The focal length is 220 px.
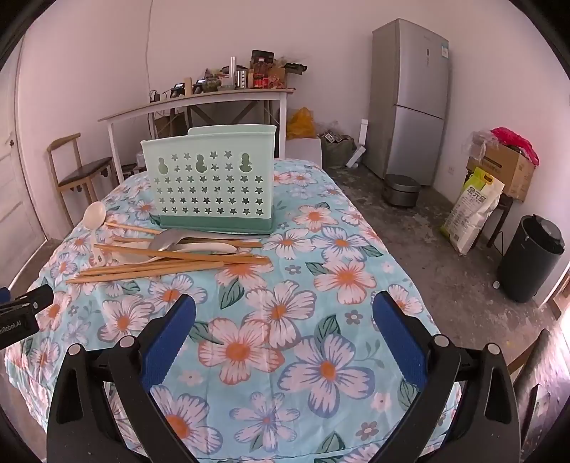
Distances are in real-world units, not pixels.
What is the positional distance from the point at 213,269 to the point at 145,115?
2.606 meters

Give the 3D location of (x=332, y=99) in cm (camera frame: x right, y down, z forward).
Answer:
(52.0, -140.7, 190.7)

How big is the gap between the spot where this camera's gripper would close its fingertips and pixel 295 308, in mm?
82

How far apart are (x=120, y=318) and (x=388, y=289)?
28.9 centimetres

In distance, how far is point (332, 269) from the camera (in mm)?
249

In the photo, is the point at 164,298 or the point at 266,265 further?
the point at 266,265

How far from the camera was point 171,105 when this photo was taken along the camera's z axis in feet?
3.000

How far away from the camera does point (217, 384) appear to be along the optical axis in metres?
0.135

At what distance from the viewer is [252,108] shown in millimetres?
1720

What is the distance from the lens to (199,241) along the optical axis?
273mm

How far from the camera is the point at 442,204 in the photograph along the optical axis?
1601 millimetres

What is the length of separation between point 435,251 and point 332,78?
1888 mm

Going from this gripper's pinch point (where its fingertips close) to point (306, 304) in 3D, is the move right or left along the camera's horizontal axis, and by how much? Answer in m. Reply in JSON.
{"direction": "right", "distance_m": 0.022}

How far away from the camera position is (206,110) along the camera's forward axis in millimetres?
1832

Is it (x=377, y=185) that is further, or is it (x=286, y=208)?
(x=377, y=185)

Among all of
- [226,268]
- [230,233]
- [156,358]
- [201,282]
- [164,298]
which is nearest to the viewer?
[156,358]

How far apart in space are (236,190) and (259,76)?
137.4 centimetres

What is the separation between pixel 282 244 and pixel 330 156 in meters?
1.897

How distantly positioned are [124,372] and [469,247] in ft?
4.947

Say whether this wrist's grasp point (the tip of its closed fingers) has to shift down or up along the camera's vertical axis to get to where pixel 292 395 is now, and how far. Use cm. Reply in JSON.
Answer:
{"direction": "down", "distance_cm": 8.1}

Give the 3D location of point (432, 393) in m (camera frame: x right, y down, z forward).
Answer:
(0.043, 0.045, 0.039)

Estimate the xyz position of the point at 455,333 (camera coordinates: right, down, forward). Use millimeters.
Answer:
(719, 404, 629)

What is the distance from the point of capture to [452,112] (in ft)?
4.452

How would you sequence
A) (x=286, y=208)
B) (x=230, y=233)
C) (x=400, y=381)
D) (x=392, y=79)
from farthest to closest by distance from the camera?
1. (x=392, y=79)
2. (x=286, y=208)
3. (x=230, y=233)
4. (x=400, y=381)

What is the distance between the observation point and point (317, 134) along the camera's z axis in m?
1.999

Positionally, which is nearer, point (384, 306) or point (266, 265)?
point (384, 306)

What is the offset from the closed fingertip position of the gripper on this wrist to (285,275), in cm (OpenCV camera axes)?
(0.2, 0.7, 10.9)
